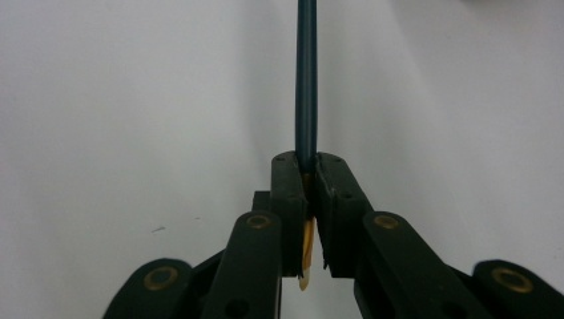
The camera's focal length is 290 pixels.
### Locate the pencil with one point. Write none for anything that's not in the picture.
(x=306, y=80)

